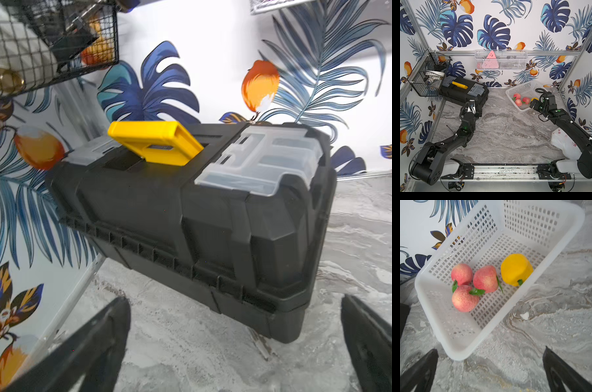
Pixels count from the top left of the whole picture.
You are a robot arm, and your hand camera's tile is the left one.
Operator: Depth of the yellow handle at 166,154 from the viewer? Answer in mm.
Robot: About 290 mm
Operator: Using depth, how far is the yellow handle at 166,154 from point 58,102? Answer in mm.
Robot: About 272 mm
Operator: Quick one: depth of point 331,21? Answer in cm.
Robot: About 30.4 cm
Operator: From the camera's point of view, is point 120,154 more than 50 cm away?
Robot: No
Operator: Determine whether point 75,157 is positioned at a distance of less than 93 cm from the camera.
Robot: Yes
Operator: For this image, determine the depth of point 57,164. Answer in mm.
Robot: About 383 mm
